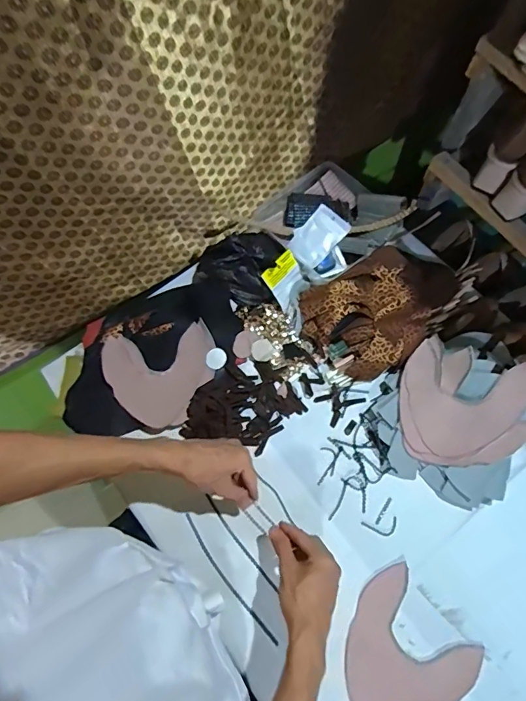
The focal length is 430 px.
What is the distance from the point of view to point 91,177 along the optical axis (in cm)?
57.3

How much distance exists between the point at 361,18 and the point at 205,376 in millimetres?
587

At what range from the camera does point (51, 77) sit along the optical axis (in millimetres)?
443

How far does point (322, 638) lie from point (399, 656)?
193 mm

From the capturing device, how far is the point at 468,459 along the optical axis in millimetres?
627

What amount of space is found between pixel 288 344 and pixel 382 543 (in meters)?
0.333

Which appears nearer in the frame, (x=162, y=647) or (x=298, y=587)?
(x=162, y=647)

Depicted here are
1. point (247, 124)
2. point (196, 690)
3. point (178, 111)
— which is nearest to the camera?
point (196, 690)

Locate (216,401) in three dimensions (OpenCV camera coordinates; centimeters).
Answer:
(-7.3, 8.2, 67.8)

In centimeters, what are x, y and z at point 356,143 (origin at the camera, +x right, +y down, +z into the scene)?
(20.1, -44.4, 91.2)

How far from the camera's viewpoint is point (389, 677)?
1.849 feet

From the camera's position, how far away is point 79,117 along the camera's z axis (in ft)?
1.623

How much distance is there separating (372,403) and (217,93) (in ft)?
1.677

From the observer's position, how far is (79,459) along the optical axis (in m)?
0.442

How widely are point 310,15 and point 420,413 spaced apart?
0.581 metres

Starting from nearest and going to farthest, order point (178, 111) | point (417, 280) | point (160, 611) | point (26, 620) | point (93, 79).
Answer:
point (26, 620)
point (160, 611)
point (93, 79)
point (178, 111)
point (417, 280)

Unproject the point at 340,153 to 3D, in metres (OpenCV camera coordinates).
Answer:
(0.165, -0.417, 0.900)

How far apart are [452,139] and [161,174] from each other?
522 mm

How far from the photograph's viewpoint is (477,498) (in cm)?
62.5

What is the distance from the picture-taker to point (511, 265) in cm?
94.6

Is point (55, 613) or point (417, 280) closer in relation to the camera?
point (55, 613)

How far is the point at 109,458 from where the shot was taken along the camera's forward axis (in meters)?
0.463
